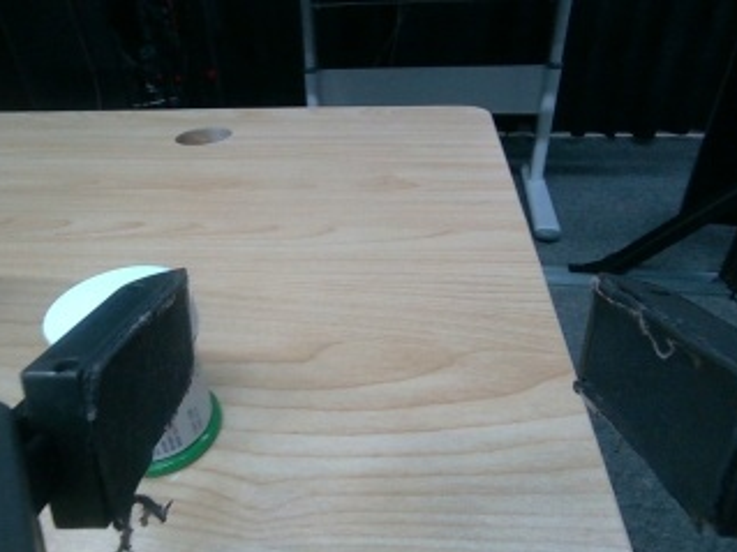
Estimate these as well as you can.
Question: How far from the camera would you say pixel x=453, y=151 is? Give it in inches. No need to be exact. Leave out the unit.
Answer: 15

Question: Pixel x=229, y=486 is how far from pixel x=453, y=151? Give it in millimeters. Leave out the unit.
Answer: 303

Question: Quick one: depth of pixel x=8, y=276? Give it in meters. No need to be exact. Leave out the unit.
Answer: 0.25

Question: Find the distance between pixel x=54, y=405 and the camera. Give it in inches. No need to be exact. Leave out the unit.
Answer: 2

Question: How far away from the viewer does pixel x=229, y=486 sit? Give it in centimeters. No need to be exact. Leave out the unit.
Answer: 15

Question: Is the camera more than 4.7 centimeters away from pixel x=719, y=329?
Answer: yes

